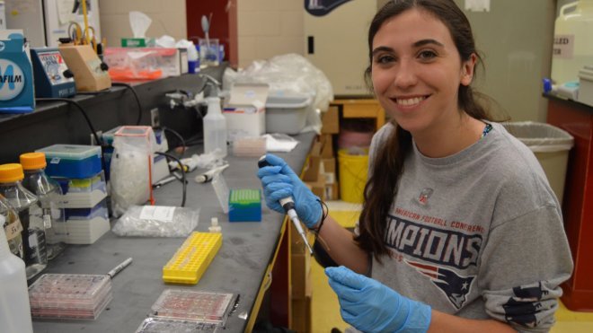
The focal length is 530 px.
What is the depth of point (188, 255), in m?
1.161
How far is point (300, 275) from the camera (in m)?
2.170
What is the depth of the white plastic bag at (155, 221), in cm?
137.7
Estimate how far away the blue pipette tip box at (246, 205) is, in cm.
146.1
